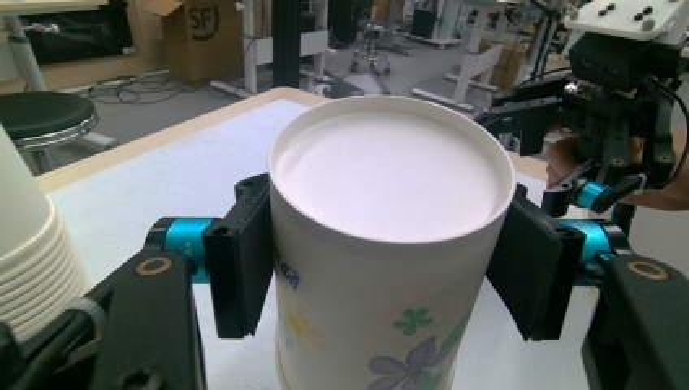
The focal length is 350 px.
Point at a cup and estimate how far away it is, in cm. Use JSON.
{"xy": [390, 244], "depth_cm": 6.7}
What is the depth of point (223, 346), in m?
0.24
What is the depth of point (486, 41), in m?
2.98
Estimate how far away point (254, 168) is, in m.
0.44
